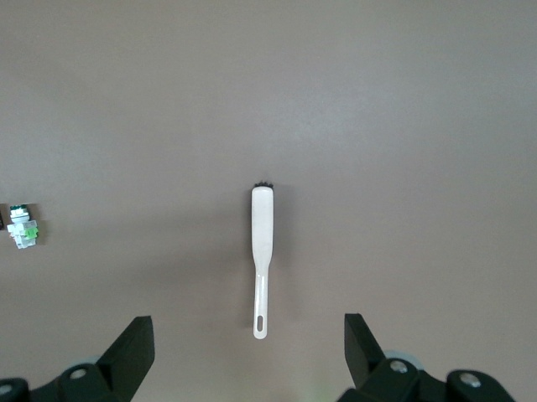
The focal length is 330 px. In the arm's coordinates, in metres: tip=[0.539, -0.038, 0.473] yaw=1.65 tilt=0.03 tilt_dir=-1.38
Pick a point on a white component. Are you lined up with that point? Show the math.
White component: pixel (262, 194)
Going straight down, the gripper lands at: (268, 207)
Error right in the picture: about -0.011 m
Error up in the picture: about 0.023 m
Picture right, in the arm's axes = (cos(yaw), sin(yaw)) = (cos(1.65), sin(1.65)) = (-0.079, 0.997)
Picture up, in the arm's axes = (-sin(yaw), cos(yaw)) = (-0.997, -0.079)
Move = error right * picture right + error up * picture up = -0.011 * (-0.079, 0.997) + 0.023 * (-0.997, -0.079) = (-0.022, -0.013) m
Goal = tip + move = (0.539, -0.038) + (-0.022, -0.013) = (0.517, -0.051) m
Length of the move = sqrt((-0.022)^2 + (-0.013)^2) = 0.026 m
Lined up (within 0.02 m)? 0.026 >= 0.02, so no
